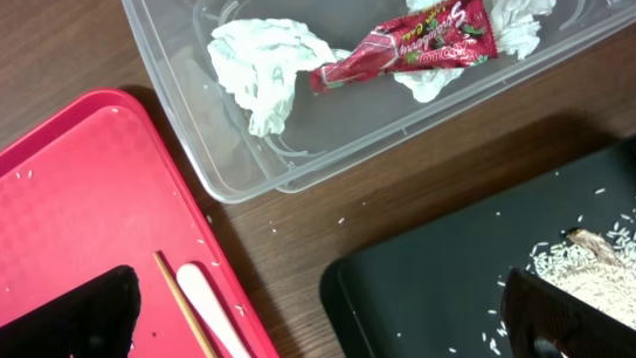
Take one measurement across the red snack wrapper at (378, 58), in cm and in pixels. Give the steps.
True size ≈ 13.3 cm
Edges: (311, 82), (487, 20)
Size in the image = √((487 − 311)² + (82 − 20)²) = 187 px
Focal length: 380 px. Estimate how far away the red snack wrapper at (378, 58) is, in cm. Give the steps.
Depth = focal length × true size / size in the image = 380 × 13.3 / 187 = 27.0 cm
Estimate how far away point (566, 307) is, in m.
0.072
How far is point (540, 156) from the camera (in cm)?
28.9
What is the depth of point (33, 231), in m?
0.354
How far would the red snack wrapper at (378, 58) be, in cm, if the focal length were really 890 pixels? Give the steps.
Depth = focal length × true size / size in the image = 890 × 13.3 / 187 = 63.3 cm
